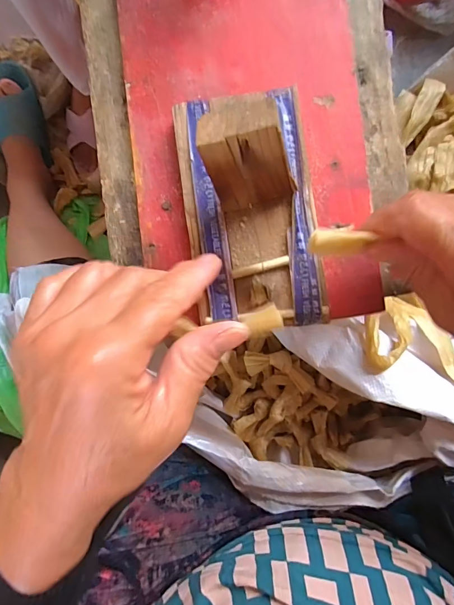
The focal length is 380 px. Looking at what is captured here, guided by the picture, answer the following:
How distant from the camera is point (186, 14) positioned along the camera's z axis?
28.3 cm

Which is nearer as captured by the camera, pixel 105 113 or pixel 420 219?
pixel 420 219

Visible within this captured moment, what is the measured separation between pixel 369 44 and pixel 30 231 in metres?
0.53

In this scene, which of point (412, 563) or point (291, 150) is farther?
point (412, 563)

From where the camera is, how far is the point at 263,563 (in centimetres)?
29.9

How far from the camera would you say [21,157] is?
65.8 centimetres

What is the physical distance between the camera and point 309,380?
420 mm

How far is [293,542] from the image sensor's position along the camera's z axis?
31.5 centimetres

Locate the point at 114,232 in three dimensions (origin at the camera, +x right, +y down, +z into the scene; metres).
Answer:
(-0.089, -0.055, 0.298)

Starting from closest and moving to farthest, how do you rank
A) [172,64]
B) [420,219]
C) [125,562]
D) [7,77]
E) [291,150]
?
[420,219], [291,150], [172,64], [125,562], [7,77]

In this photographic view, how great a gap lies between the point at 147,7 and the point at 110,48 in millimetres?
42

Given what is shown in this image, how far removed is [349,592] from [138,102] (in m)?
0.40

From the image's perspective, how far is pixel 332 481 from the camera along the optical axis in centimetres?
38.4

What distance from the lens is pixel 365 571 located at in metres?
0.29

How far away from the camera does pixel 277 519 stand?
1.222 ft

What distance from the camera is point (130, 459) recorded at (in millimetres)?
162

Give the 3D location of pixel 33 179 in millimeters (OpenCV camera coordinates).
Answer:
(-336, -213, 656)

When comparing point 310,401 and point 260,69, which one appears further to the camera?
point 310,401

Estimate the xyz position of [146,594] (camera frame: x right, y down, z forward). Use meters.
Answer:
(-0.072, 0.258, 0.334)

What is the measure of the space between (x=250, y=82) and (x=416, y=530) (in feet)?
1.35

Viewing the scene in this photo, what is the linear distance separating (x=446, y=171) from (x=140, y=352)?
1.581ft

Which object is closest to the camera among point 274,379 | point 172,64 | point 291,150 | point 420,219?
point 420,219

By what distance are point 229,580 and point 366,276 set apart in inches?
9.88
